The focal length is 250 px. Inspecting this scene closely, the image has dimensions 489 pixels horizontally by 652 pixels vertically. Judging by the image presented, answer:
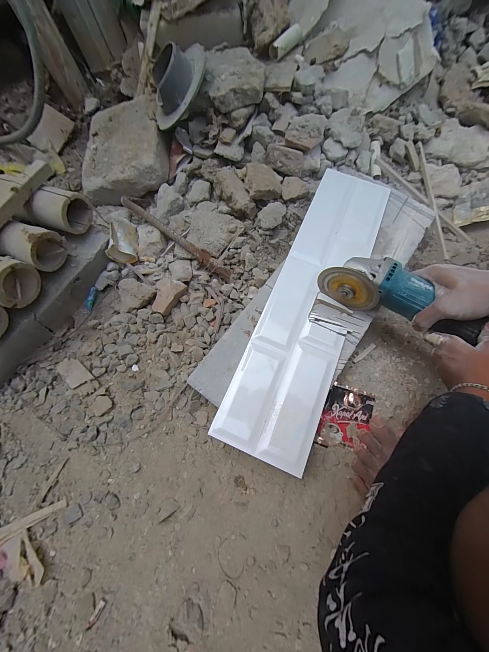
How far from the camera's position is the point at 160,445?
0.438 meters

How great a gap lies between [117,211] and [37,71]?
314mm

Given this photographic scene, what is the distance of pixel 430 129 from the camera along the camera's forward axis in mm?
609

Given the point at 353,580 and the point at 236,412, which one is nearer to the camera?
the point at 353,580

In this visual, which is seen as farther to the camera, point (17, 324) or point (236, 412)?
point (17, 324)

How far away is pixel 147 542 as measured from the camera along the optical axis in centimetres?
37.2

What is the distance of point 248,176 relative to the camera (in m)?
0.525

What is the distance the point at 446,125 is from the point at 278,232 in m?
0.515

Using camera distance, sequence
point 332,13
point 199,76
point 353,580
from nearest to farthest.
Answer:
point 353,580 < point 199,76 < point 332,13

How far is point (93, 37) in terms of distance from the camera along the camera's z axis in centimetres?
65.5

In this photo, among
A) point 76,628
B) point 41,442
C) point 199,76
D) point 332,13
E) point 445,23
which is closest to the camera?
point 76,628

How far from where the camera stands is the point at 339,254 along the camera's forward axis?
0.482m

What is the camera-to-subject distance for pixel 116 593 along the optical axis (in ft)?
1.130

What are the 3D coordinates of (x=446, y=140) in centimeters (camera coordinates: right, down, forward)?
(49.7, -45.7, 60.9)

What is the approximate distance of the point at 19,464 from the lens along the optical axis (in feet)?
1.409

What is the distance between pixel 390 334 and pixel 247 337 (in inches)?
12.58

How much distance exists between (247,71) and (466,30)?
2.085 feet

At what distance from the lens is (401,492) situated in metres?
0.216

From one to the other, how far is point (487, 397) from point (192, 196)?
62.9 centimetres

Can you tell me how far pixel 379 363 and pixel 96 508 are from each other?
22.05 inches

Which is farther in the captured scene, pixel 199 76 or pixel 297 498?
pixel 199 76

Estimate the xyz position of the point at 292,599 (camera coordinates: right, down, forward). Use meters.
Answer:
(0.067, 0.381, 0.345)

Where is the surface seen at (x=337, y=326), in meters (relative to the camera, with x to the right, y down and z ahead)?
(0.162, 0.001, 0.432)
